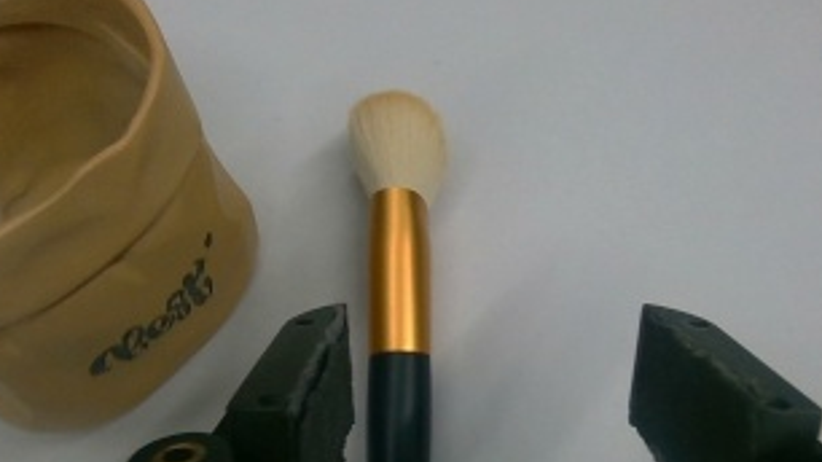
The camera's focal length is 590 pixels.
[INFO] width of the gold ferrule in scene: 1.6 centimetres
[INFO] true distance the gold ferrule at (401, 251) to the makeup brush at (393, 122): 4.1 centimetres
